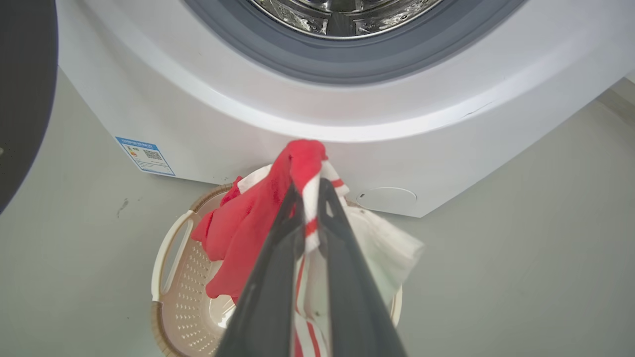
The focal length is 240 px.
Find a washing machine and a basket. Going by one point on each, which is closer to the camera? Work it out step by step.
Washing machine: at (428, 85), depth ≈ 28.1 cm
Basket: at (190, 315), depth ≈ 34.5 cm
Compare the depths: 28.1 < 34.5
Closer to the camera: washing machine
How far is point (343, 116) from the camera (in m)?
0.334
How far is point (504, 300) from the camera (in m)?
0.505
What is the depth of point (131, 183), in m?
0.506
